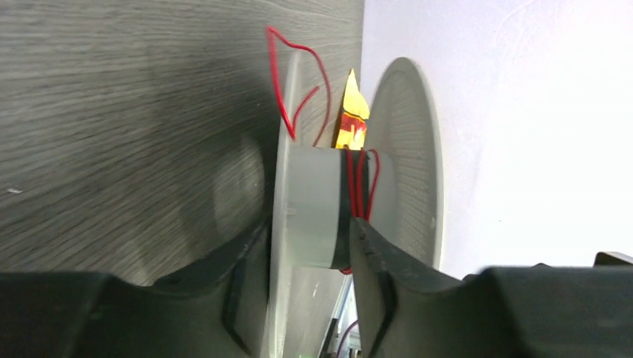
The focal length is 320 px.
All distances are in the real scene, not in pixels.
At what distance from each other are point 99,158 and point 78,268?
0.128ft

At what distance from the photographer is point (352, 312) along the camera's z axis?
0.768 m

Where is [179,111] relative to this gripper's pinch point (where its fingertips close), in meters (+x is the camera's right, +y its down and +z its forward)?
(-0.062, -0.051, 0.002)

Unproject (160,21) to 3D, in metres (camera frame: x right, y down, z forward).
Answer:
(-0.065, -0.067, 0.134)

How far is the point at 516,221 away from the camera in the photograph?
0.666 metres

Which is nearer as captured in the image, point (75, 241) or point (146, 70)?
point (75, 241)

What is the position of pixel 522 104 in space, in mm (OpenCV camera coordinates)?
(374, -140, 581)

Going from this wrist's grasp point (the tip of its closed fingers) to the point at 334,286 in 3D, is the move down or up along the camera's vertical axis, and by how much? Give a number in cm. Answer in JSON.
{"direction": "down", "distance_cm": 18.0}

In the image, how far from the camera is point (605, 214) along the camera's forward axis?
61.4cm

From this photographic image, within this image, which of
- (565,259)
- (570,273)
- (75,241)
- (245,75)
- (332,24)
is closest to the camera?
(570,273)

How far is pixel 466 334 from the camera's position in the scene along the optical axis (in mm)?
40

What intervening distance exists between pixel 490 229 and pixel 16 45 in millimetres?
765

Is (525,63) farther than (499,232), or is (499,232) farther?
(499,232)

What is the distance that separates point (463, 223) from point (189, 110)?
67.4 centimetres

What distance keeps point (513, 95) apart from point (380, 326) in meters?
0.638

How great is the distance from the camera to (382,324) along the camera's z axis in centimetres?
7.2

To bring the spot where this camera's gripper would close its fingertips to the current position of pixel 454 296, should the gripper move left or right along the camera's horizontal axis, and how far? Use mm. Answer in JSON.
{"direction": "right", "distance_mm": 21}

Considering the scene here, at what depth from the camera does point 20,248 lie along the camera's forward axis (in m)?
0.094

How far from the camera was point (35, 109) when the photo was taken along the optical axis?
3.66 inches

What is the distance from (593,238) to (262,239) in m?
0.782

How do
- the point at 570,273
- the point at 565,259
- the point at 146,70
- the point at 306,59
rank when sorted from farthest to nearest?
the point at 565,259 > the point at 306,59 > the point at 146,70 > the point at 570,273

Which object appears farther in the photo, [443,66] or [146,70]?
[443,66]

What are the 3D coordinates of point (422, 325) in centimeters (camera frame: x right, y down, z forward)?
(1.8, 2.4, 5.3)

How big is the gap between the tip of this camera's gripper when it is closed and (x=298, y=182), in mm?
32

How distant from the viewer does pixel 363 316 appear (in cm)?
9.9

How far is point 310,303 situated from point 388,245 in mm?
374

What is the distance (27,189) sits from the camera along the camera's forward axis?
0.093 metres
